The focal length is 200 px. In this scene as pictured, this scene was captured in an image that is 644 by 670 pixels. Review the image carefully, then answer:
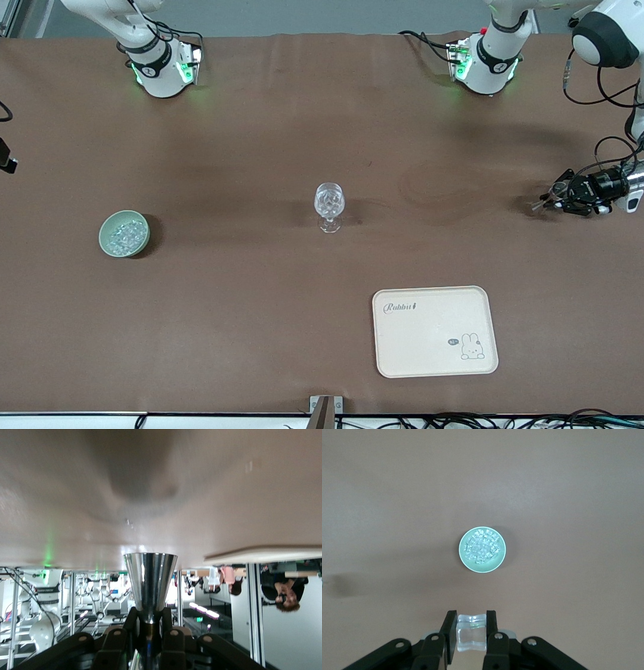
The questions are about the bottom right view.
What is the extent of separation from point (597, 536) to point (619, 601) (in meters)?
0.24

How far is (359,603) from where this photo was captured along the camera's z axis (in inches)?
25.31

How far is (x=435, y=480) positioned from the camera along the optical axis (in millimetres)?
577

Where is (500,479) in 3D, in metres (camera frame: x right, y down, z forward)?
(0.050, -0.212, 0.577)

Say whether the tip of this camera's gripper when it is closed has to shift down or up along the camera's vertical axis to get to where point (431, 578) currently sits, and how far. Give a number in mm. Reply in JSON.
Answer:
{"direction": "down", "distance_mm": 33}

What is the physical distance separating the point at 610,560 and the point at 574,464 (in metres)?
0.32

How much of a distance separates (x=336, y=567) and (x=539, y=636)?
713 mm

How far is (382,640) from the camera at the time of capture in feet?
2.19

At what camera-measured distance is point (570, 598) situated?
0.64 metres

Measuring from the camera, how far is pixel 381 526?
0.60 metres

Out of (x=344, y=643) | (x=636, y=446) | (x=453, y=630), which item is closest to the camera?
(x=453, y=630)

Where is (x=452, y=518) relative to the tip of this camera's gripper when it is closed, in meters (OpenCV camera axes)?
(-0.086, -0.157, 0.433)

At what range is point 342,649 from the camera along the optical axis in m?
0.67

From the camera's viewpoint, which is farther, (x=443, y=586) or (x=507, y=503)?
(x=443, y=586)

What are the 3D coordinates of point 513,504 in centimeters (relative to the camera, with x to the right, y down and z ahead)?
(8.9, -13.9, 59.0)

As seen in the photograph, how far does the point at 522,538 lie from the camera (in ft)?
1.99

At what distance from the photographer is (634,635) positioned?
2.183 ft

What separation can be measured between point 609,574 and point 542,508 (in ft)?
1.02

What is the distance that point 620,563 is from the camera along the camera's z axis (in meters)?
0.62

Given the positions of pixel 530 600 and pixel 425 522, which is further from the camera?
pixel 530 600

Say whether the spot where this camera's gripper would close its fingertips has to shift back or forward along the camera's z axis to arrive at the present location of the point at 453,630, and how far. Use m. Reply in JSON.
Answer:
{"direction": "back", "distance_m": 0.023}

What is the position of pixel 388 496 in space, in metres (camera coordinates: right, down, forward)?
(-0.290, -0.165, 0.585)

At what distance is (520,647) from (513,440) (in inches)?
23.06

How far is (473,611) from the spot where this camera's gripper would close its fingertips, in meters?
0.51

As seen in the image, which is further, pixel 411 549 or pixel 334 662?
pixel 334 662

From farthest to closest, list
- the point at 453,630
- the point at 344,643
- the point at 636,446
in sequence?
the point at 344,643 > the point at 636,446 > the point at 453,630

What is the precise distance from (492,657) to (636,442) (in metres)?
0.74
